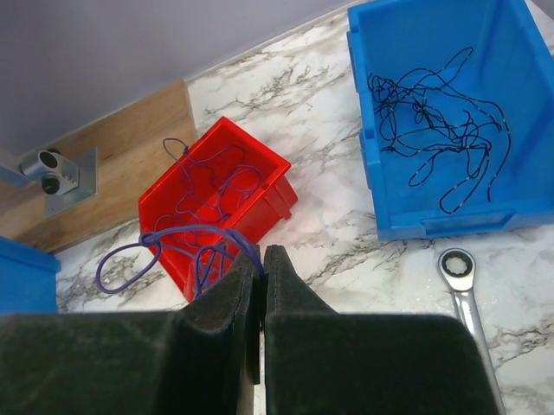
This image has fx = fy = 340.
The estimated depth of the surface at 134,154 from the camera is 52.0 cm.
Taking depth into account, the surface at 134,154 and the surface at 454,100 are 44.8 cm apart.
From the lens, the surface at 450,157 is about 37.0 cm away.
distance from the surface at 426,37 to the surface at 149,256 is roughly 42.8 cm
The distance between the lens and the surface at 454,100 is 39.4 cm.
The camera is separated from the surface at 426,37 by 37.9 cm.
The camera's distance to the surface at 91,245 comes out to 48.6 cm.
The surface at 149,256 lies at roughly 44.7 cm from the camera.
